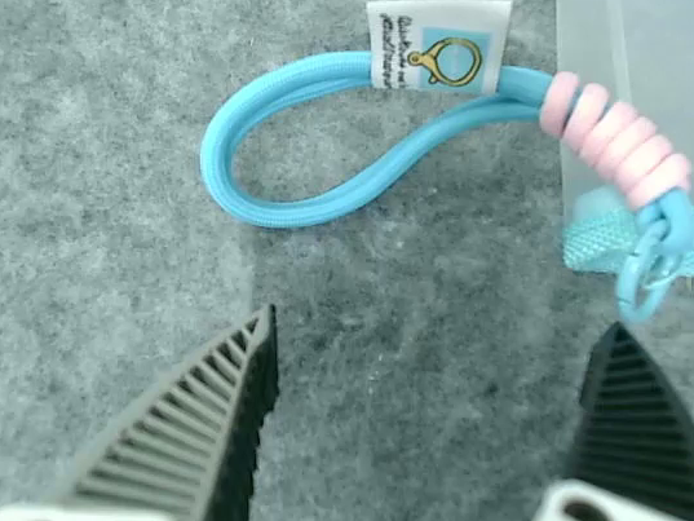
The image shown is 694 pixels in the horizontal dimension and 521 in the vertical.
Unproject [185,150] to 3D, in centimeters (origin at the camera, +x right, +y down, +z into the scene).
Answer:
(-3.9, -2.7, 14.0)

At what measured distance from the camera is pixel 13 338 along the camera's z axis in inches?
5.25

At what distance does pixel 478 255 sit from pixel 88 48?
0.352ft

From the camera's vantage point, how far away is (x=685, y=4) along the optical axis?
0.484 ft

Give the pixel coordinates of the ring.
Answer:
(645, 282)

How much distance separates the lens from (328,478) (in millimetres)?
133

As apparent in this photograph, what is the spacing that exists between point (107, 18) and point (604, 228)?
0.128 m

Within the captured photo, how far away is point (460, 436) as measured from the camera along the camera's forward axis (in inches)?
5.29

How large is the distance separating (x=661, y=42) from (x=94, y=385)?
0.521 ft

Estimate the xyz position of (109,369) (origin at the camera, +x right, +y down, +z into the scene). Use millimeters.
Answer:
(-54, 25, 133)

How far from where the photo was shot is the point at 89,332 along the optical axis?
134 millimetres

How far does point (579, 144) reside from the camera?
0.394ft

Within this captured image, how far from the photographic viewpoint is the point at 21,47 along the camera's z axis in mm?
142

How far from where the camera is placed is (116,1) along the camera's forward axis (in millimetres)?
144

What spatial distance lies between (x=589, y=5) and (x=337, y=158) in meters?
0.074
